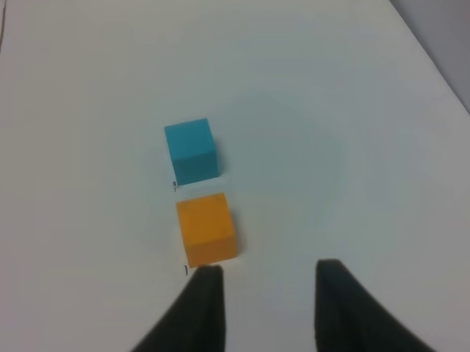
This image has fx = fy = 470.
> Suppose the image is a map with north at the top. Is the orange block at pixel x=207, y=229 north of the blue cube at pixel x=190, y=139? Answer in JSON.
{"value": "no"}
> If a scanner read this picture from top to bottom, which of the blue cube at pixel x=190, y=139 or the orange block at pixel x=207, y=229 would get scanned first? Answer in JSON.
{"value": "the blue cube"}
